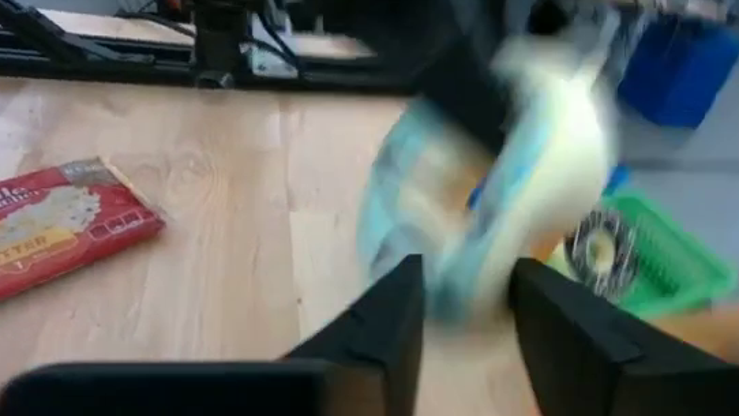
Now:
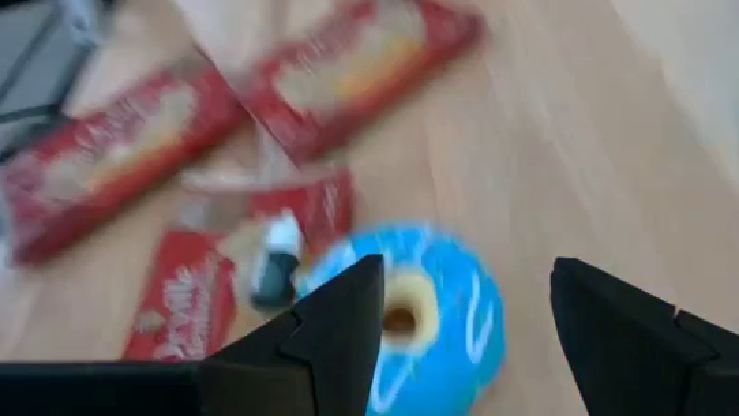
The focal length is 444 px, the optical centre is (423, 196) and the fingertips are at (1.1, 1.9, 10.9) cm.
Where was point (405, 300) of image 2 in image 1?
out of view
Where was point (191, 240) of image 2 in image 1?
out of view
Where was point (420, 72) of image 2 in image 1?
[68, 265]
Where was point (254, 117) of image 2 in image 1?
out of view
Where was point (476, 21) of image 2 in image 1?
[159, 223]
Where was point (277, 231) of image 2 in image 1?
out of view
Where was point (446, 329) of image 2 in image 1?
out of view
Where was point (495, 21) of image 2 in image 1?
[180, 226]
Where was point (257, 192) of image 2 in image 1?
out of view
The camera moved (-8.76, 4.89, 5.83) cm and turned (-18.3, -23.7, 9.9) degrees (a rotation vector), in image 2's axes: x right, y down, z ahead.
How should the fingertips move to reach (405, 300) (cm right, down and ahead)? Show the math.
Same point in image 1: out of view, so can't triangulate
Estimated depth: about 16.6 cm
Right of the camera = (x - centre x) * depth / focal length = (405 - 423) * 16.6 / 444 = -0.7 cm
Down from the camera = (y - centre y) * depth / focal length = (300 - 196) * 16.6 / 444 = 3.9 cm
From the fingertips = (right, down, depth) - fingertips = (-0.7, 3.9, 16.6) - (1.1, 1.9, 10.9) = (-1.8, 2.0, 5.7) cm
Between the fingers? no
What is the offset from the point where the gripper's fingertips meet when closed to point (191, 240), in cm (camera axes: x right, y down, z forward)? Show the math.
Same point in image 1: out of view, so can't triangulate
Estimated depth: about 22.4 cm
Right of the camera = (x - centre x) * depth / focal length = (191 - 423) * 22.4 / 444 = -11.7 cm
Down from the camera = (y - centre y) * depth / focal length = (240 - 196) * 22.4 / 444 = 2.2 cm
From the fingertips = (right, down, depth) - fingertips = (-11.7, 2.2, 22.4) - (1.1, 1.9, 10.9) = (-12.8, 0.3, 11.5) cm
Between the fingers? no
